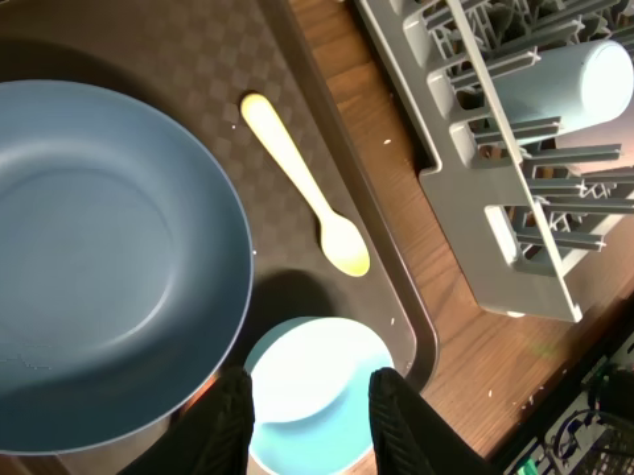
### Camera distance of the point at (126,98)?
0.235m

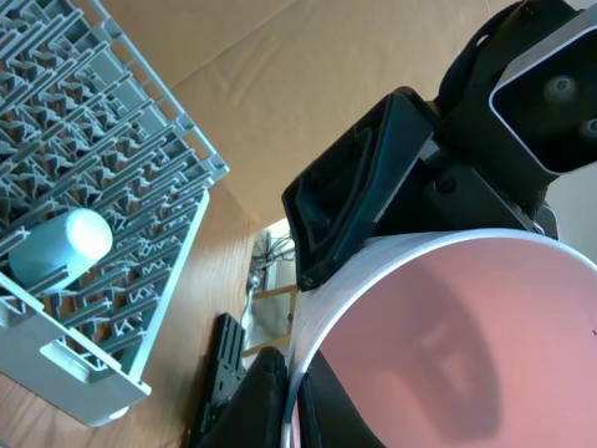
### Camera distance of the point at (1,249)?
0.372m

